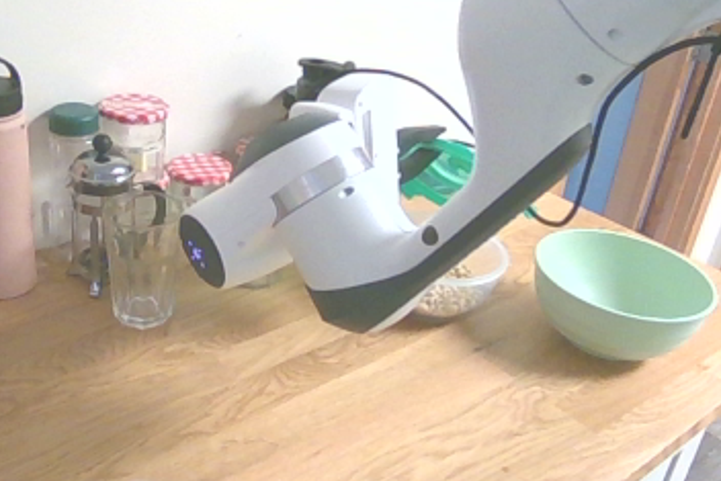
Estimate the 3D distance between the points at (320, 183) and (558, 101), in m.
0.19
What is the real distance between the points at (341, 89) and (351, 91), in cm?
1.2
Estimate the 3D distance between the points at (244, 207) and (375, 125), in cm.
20.6
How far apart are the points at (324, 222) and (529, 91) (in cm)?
19.3
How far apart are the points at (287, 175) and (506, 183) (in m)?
0.17
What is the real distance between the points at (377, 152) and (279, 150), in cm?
20.5
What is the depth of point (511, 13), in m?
0.46
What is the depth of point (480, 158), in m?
0.52
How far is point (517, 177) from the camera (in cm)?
50.6
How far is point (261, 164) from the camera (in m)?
0.63
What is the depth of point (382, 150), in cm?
80.0
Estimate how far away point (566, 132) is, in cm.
48.5
